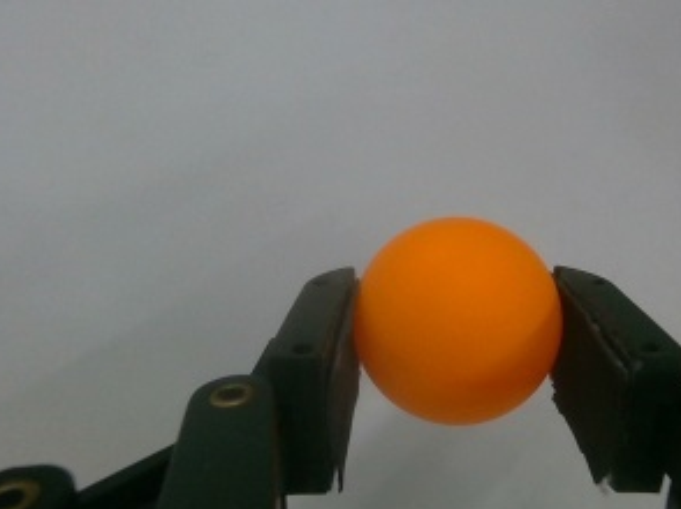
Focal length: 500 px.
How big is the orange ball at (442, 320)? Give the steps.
Actual size ≈ 3.4 cm
Endpoints: (355, 320), (561, 320)
Apparent size = 561 - 355 = 206 px
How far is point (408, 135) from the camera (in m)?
0.24
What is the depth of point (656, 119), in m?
0.29
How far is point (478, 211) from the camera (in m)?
0.22
